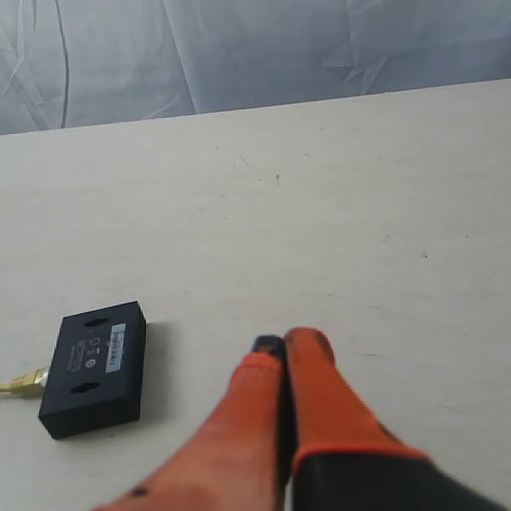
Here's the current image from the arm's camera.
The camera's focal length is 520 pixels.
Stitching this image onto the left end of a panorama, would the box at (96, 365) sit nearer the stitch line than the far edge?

no

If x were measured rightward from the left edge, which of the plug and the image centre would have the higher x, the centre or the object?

the centre

